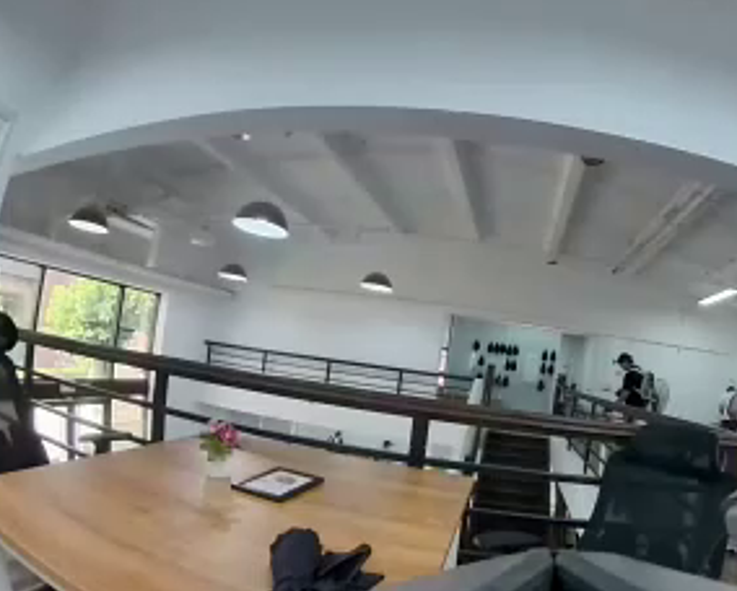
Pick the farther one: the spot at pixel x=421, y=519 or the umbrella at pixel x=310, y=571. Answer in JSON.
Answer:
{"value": "spot at pixel x=421, y=519"}
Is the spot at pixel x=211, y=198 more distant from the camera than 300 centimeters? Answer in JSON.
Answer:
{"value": true}
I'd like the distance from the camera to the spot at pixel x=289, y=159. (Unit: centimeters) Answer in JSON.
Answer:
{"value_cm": 557}
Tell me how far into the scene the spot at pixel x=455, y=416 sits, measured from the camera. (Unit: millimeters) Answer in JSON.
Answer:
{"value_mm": 1358}
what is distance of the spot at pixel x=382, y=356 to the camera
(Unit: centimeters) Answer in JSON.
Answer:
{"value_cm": 650}
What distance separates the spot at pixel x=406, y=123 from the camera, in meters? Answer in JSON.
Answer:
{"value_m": 1.75}
